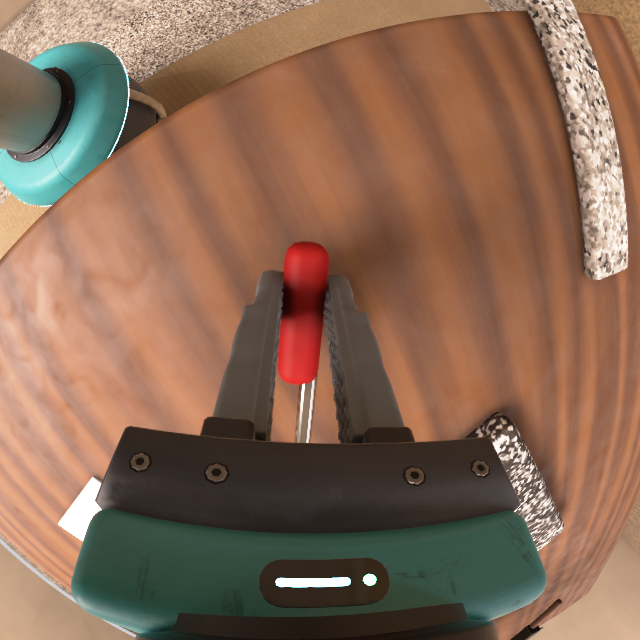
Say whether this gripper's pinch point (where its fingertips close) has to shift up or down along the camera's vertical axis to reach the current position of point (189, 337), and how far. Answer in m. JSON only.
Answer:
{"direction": "down", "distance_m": 0.027}

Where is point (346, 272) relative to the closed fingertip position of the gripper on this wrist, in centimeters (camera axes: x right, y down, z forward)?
(2.4, -1.2, 2.9)

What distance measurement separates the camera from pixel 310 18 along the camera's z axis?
695 mm

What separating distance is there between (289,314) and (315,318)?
0.012 metres

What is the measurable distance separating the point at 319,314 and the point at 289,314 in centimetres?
1.4

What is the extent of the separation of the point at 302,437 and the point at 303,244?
0.106 meters

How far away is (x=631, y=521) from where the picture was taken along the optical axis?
121.6cm

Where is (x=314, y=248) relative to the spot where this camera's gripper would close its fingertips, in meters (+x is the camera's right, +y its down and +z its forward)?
(0.006, -0.015, -0.021)

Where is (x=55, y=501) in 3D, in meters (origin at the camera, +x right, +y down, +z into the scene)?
(-0.273, 0.187, 0.229)

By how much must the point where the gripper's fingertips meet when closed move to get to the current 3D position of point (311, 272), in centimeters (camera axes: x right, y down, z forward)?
(0.4, -0.5, -2.1)

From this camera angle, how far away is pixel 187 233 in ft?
0.584

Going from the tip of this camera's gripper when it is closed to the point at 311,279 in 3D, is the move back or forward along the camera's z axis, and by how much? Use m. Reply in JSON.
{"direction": "back", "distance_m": 0.020}

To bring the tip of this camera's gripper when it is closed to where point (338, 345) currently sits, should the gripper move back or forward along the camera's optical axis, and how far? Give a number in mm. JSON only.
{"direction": "back", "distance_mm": 55}

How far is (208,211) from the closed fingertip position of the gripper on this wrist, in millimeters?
73

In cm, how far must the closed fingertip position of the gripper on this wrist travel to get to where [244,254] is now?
4.5

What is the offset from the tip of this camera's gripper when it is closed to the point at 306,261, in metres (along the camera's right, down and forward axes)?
(0.002, -0.009, -0.023)

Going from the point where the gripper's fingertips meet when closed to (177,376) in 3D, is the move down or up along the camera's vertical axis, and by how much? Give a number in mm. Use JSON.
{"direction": "down", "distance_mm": 54}

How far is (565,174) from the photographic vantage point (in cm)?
19.1

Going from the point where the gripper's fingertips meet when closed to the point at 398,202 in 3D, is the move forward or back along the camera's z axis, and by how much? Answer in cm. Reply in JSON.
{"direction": "forward", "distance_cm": 2.0}

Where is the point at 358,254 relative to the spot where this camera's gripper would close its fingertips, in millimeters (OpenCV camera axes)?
(31, -23, 27)
